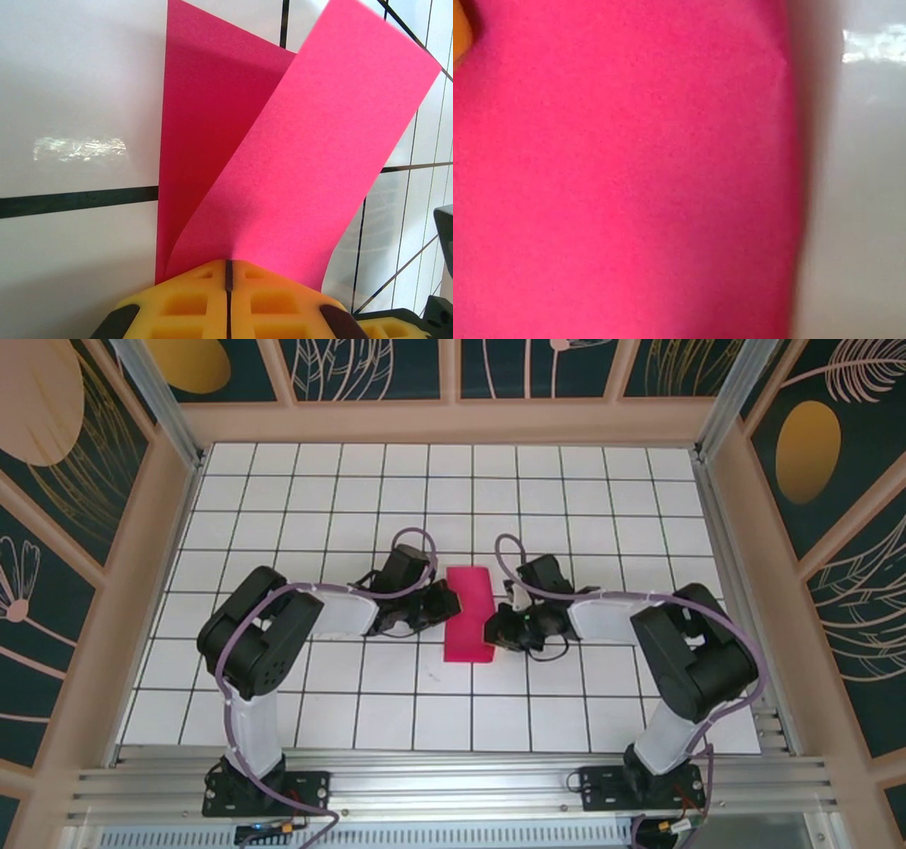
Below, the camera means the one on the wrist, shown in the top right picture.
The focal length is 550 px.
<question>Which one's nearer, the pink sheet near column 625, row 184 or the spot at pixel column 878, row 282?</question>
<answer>spot at pixel column 878, row 282</answer>
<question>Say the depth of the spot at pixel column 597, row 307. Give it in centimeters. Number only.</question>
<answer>10</answer>
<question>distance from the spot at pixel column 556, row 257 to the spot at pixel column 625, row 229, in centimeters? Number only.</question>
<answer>2</answer>
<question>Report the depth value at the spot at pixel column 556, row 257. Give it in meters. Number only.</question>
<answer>0.10</answer>
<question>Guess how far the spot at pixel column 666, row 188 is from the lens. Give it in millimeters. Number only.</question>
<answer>83</answer>
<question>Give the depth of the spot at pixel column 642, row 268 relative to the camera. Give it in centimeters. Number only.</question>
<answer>9</answer>
